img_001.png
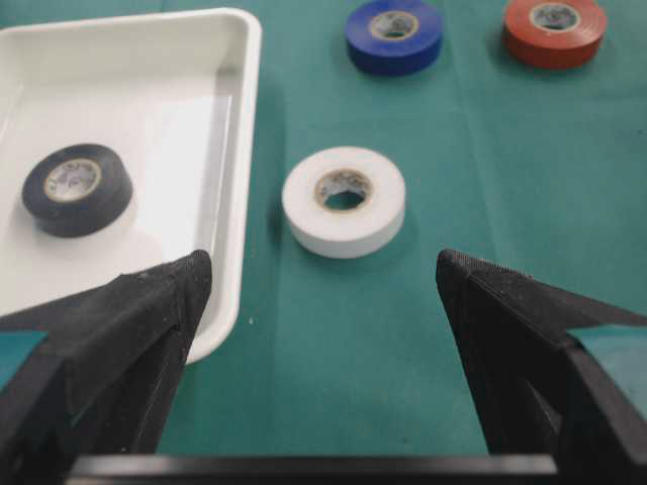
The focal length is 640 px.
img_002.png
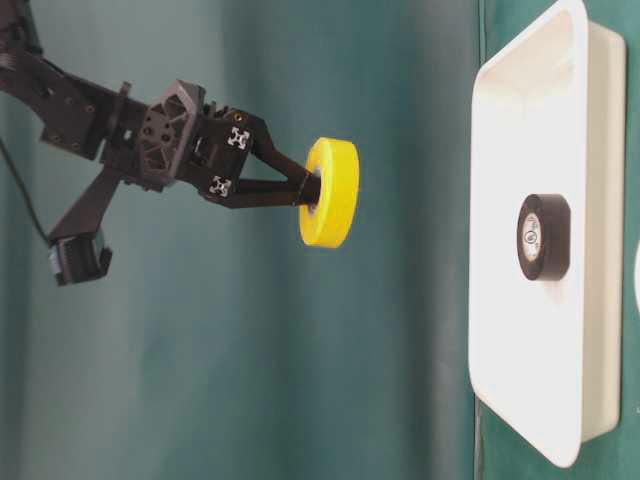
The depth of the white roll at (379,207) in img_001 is thirty-nine centimetres.
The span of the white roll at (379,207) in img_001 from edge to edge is seven centimetres.
